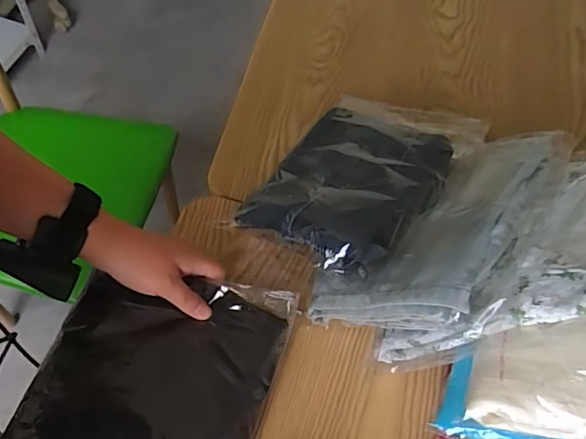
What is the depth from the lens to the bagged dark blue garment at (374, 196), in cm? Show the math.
Edge pixels: (235, 221), (485, 127)
Physical size across the line of sight ≈ 29.6 cm
Apparent size = √((485 − 235)² + (221 − 127)²) = 267 px
Focal length ≈ 520 px
Depth = focal length × physical size ÷ apparent size = 520 × 29.6 ÷ 267 = 57.6 cm
